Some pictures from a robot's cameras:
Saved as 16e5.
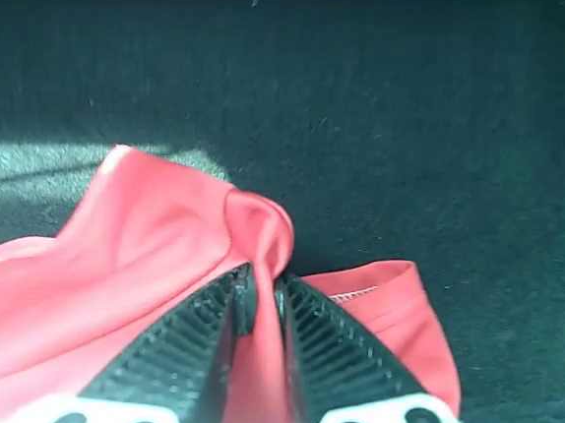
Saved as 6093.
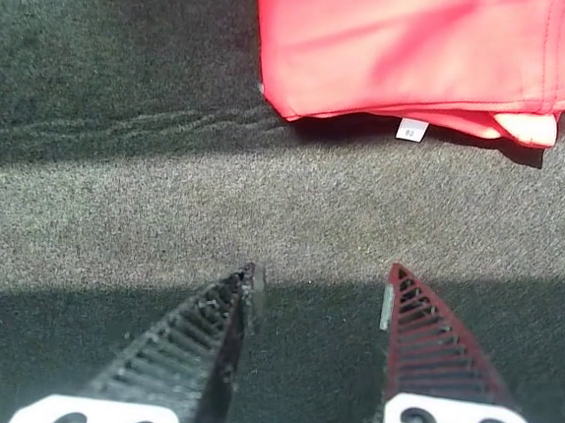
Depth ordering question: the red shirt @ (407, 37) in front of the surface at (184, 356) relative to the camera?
Nope
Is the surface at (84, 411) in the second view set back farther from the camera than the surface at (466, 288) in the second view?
Nope
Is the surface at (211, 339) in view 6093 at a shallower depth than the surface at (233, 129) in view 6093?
Yep
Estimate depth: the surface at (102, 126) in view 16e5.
The depth is 21.8 centimeters.
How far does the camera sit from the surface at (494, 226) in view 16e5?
20.8 centimeters, roughly.
